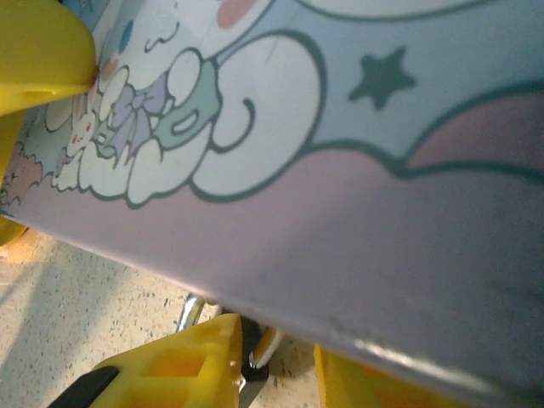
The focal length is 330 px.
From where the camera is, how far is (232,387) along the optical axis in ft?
0.248

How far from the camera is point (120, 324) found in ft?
0.596

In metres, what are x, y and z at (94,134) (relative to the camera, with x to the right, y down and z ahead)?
(-0.040, -0.016, 0.073)

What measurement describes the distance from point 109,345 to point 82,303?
5.1 centimetres

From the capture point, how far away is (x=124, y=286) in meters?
0.188

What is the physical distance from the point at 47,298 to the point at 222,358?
258 millimetres

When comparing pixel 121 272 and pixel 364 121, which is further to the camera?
pixel 121 272

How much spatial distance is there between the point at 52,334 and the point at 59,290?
3.1cm

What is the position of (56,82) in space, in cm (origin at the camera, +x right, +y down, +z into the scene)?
(-4.5, -2.6, 6.8)

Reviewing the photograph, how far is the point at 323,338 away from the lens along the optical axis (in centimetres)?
3.8

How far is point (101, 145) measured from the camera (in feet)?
0.232

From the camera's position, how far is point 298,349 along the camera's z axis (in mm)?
109

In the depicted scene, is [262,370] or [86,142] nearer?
[86,142]

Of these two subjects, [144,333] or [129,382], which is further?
[144,333]

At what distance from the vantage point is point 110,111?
0.071m

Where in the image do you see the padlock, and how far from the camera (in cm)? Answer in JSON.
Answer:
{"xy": [249, 363], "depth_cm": 11.0}

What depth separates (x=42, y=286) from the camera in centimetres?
27.3

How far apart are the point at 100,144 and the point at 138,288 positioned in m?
0.126
